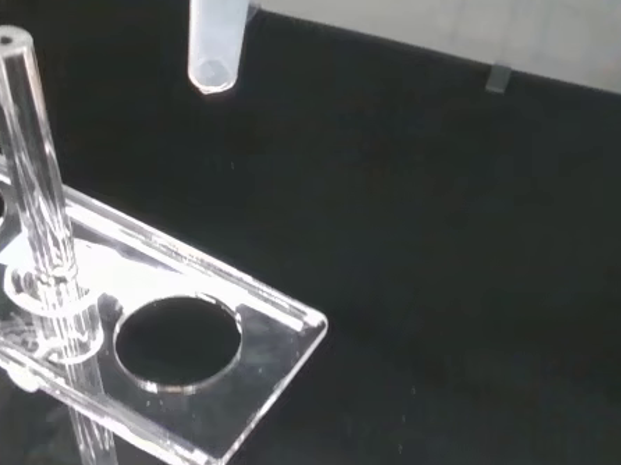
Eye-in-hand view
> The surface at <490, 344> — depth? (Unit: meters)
0.554 m
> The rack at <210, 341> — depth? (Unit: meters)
0.542 m
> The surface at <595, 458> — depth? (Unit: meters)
0.499 m
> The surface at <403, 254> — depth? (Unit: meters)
0.608 m
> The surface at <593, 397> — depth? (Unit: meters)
0.529 m
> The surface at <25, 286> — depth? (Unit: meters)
0.330 m
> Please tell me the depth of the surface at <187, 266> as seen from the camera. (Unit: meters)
0.344 m
